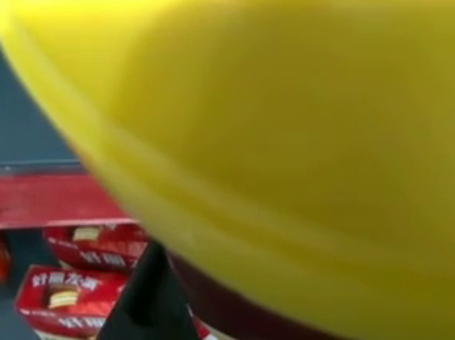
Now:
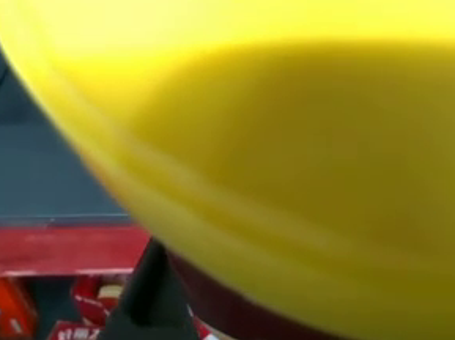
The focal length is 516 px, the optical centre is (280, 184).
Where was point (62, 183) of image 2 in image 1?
[17, 125]
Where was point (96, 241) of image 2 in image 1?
[60, 190]
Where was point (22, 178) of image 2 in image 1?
out of view
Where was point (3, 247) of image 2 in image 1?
out of view
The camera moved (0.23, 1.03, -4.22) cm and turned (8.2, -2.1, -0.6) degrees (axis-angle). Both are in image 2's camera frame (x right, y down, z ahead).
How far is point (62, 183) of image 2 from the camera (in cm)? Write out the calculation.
Same point in image 1: (17, 125)
Lens distortion: small
Corrected for the turn = (17, 125) rotated by (-8.2, 2.1, 0.6) degrees = (42, 197)
Disparity in x = 42 - 62 = -20 px
Pixels from centre = 42 - 280 = -238 px
Depth = (focal length × move right - pixels from centre × move ahead) / disparity = (516 × 0.23 - (-238) × (-4.22)) / (-20) = (118.68 - 1004.36) / (-20) = -885.68 / (-20) = 44.3 cm
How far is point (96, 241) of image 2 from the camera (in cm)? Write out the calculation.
Same point in image 1: (60, 190)
Lens distortion: small
Corrected for the turn = (60, 190) rotated by (-8.2, 2.1, 0.6) degrees = (79, 262)
Disparity in y = 262 - 241 = 21 px
Pixels from centre = 262 - 184 = 78 px
Depth = (focal length × move down - pixels from centre × move ahead) / disparity = (516 × 1.03 - 78 × (-4.22)) / 21 = (531.48 - (-329.16)) / 21 = 860.64 / 21 = 41.0 cm
